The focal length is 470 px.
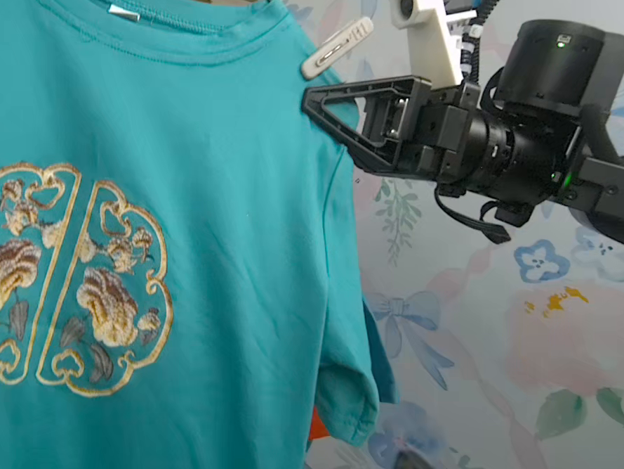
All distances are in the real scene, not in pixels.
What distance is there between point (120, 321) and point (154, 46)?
0.567ft

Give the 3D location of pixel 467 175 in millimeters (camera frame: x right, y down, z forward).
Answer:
(108, -43, 395)

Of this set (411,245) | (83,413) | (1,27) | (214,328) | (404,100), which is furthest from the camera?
(411,245)

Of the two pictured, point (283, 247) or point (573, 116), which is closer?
point (283, 247)

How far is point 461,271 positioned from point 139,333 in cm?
65.3

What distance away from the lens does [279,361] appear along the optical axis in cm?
35.2

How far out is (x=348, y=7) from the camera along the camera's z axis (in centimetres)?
92.5

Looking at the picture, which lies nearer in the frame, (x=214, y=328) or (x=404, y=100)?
(x=214, y=328)

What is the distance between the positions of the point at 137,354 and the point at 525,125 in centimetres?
32.8

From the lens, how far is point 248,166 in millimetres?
331

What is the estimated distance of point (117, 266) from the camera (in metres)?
0.289

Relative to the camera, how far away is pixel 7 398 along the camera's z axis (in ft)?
0.819

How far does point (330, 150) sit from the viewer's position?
37.4cm

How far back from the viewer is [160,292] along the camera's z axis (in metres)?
0.307

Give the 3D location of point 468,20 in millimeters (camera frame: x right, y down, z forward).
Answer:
(108, -148, 382)

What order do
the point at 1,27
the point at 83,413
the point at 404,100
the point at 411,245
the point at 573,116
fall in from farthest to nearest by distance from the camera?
the point at 411,245 → the point at 573,116 → the point at 404,100 → the point at 83,413 → the point at 1,27

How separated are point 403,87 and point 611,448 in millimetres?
641

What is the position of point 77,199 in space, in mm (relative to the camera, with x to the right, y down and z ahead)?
(-146, -20, 269)

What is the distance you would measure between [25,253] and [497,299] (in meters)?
0.733

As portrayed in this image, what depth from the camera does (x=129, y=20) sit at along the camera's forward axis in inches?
11.12

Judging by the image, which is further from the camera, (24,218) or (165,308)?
(165,308)

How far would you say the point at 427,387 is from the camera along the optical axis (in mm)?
923

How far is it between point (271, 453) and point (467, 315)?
578 mm
